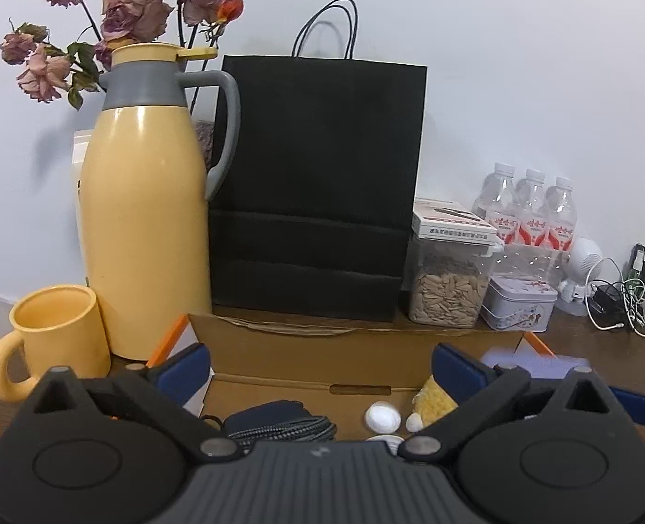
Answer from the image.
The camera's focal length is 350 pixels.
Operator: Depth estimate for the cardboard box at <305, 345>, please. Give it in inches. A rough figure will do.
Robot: The cardboard box at <305, 345> sits about 12 inches away.
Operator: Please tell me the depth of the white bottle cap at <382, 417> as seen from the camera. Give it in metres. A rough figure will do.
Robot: It's roughly 0.26 metres from the lens.
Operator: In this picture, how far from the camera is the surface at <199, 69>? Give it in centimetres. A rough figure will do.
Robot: About 45 centimetres.
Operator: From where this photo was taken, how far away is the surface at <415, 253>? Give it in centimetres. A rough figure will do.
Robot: Its depth is about 44 centimetres.
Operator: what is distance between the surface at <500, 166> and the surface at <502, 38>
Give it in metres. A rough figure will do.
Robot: Close to 0.22 metres.
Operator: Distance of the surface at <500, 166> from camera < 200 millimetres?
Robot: no
